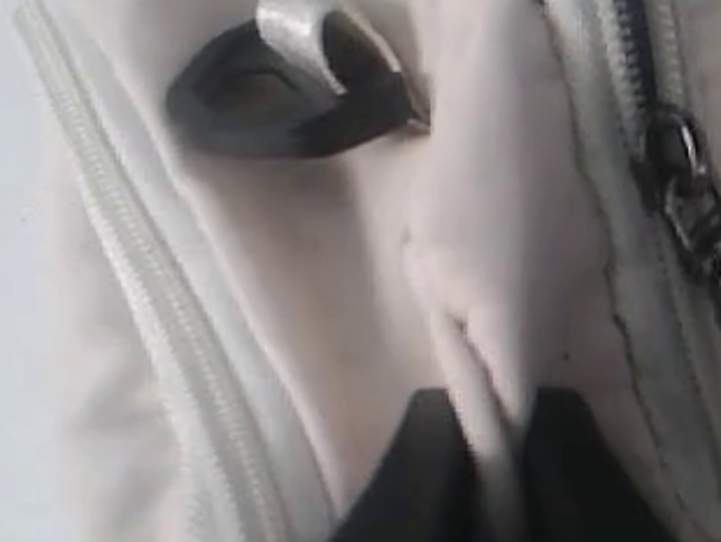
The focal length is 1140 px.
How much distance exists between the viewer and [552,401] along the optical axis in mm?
112

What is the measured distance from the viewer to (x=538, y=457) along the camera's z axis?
0.100m

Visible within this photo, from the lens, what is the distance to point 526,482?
98 millimetres

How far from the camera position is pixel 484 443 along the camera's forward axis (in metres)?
0.104
